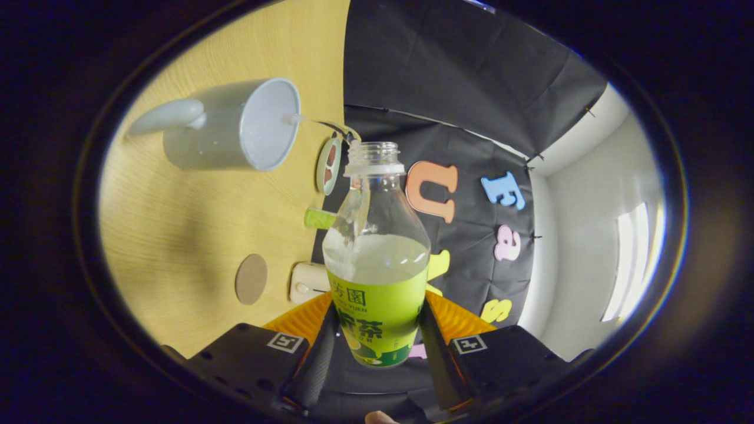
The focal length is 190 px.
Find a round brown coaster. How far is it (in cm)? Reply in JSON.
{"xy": [251, 278], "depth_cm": 28.9}
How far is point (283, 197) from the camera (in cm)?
41.8
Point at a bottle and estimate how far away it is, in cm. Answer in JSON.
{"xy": [377, 259], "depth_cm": 9.1}
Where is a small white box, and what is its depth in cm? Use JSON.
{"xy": [307, 283], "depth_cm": 46.3}
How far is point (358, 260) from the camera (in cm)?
9.1
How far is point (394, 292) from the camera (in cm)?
9.1
